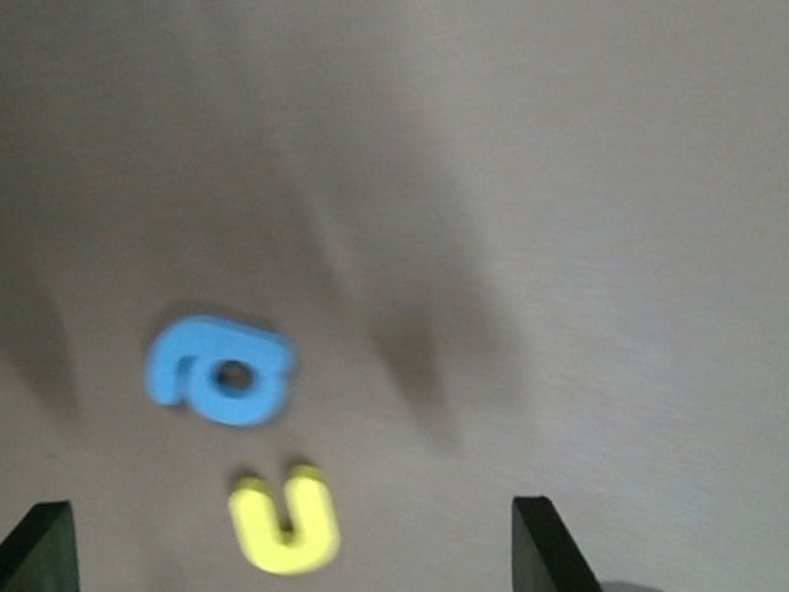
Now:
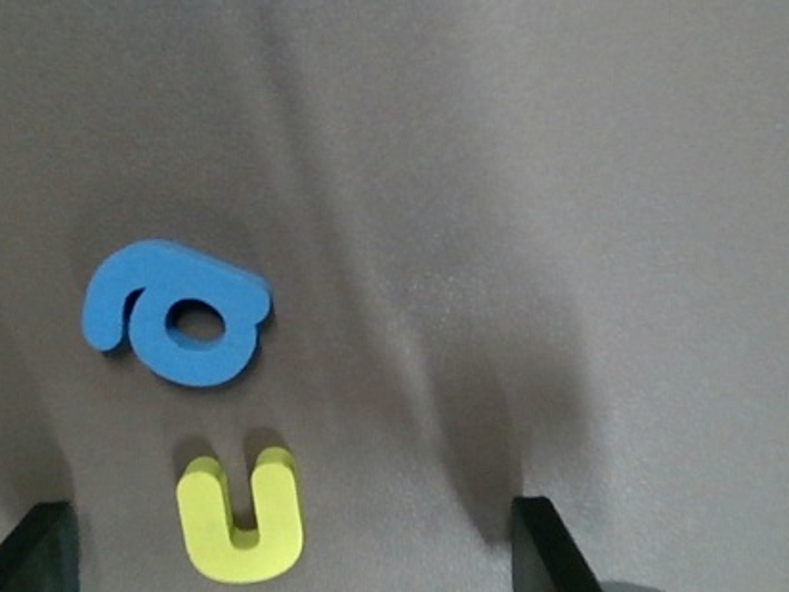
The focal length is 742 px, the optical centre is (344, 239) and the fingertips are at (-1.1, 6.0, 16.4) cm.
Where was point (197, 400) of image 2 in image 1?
[242, 435]
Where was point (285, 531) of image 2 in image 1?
[320, 531]
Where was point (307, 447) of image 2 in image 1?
[333, 465]
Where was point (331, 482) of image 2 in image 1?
[356, 491]
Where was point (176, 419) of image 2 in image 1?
[226, 450]
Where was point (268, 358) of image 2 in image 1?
[297, 400]
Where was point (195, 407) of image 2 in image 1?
[241, 441]
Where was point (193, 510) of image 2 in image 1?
[246, 519]
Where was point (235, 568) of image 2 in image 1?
[284, 562]
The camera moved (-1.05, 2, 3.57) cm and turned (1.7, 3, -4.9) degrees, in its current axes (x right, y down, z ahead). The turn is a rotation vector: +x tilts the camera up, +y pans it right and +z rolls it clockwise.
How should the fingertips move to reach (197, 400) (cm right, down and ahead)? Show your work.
Match in image 1: (242, 435)
Lens distortion: small
Without the rotation = (242, 435) rotated by (-1.7, -3, 4.9) degrees = (183, 449)
Parallax in y = 449 - 400 = 49 px
Pixels from centre = 449 - 239 = 210 px
Depth = (focal length * move down - pixels from centre * move ahead) / parallax = (742 * 2 - 210 * 3.57) / 49 = (1484 - 749.7) / 49 = 734.3 / 49 = 15.0 cm
Right of the camera = (x - centre x) * depth / focal length = (197 - 344) * 15.0 / 742 = -3.0 cm
Down from the camera = (y - centre y) * depth / focal length = (400 - 239) * 15.0 / 742 = 3.3 cm
Offset = (right, down, depth) - fingertips = (-3.0, 3.3, 15.0) - (-1.1, 6.0, 16.4) = (-1.9, -2.7, -1.4) cm
Between the fingers? no
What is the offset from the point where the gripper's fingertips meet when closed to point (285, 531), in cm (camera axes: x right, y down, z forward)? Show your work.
Match in image 1: (320, 531)
Lens distortion: small
Without the rotation = (320, 531) rotated by (-1.7, -3, 4.9) degrees = (254, 553)
Parallax in x = 254 - 285 = -31 px
Pixels from centre = 254 - 344 = -90 px
Depth = (focal length * move right - pixels from centre * move ahead) / parallax = (742 * (-1.05) - (-90) * 3.57) / (-31) = (-779.1 - (-321.3)) / (-31) = -457.8 / (-31) = 14.8 cm
Right of the camera = (x - centre x) * depth / focal length = (285 - 344) * 14.8 / 742 = -1.2 cm
Down from the camera = (y - centre y) * depth / focal length = (531 - 239) * 14.8 / 742 = 5.8 cm
Offset = (right, down, depth) - fingertips = (-1.2, 5.8, 14.8) - (-1.1, 6.0, 16.4) = (-0.1, -0.2, -1.6) cm
Between the fingers? yes
